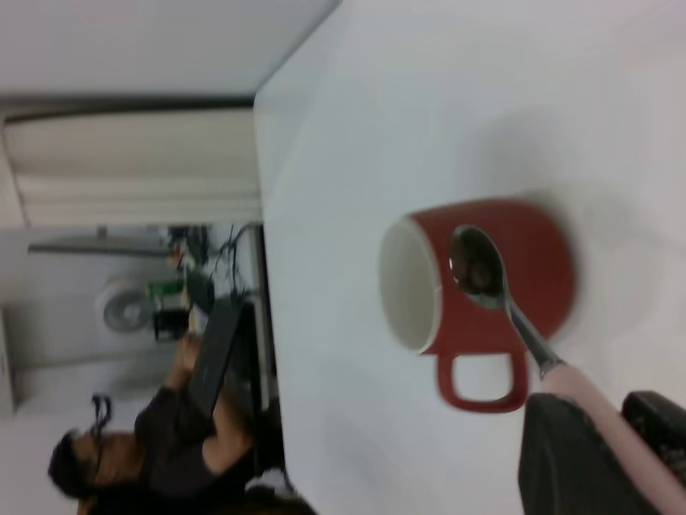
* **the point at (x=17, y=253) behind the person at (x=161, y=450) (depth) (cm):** 79
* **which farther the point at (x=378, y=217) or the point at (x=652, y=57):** point at (x=378, y=217)
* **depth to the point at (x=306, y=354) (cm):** 84
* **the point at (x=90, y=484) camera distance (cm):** 203
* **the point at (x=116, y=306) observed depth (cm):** 297
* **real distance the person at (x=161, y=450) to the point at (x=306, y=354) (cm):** 140
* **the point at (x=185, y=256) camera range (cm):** 231
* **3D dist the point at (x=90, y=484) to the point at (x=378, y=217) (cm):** 180
